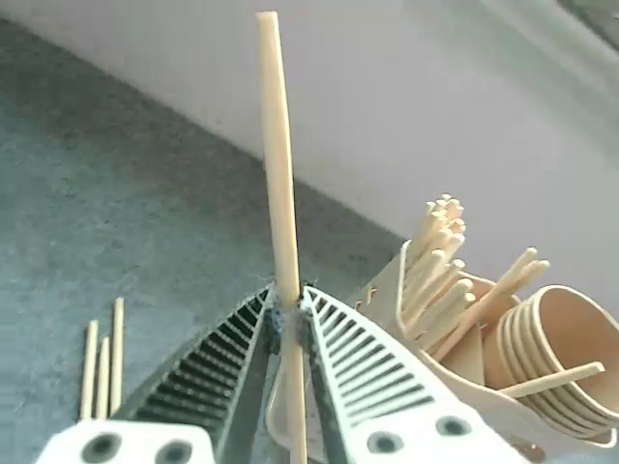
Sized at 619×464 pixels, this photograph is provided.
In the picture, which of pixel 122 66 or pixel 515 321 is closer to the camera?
pixel 515 321

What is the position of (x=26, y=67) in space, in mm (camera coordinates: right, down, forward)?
(-259, -151, 401)

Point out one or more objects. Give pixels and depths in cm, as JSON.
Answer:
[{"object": "chopstick", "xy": [279, 174], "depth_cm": 11.0}, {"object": "wall", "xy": [435, 98], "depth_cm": 40.9}]

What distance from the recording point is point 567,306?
0.841ft

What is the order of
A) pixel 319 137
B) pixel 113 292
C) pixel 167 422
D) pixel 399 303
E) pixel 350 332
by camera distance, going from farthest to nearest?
pixel 319 137 → pixel 113 292 → pixel 399 303 → pixel 350 332 → pixel 167 422

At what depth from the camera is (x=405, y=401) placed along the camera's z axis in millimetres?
82

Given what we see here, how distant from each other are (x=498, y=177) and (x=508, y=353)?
0.265 meters

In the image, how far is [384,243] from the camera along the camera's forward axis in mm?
511

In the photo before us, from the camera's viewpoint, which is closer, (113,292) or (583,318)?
(583,318)

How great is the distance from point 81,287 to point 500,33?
1.240 feet

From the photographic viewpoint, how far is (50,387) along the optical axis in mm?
259

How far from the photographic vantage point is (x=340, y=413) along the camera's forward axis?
8.3cm

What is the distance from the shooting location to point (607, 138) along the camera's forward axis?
398 millimetres

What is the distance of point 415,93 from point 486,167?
10.9 cm

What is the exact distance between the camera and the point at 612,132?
0.393 m

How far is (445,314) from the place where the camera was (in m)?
0.193

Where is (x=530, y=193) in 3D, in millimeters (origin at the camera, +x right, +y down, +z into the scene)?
(230, -40, 455)

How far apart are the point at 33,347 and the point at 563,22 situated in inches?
16.93
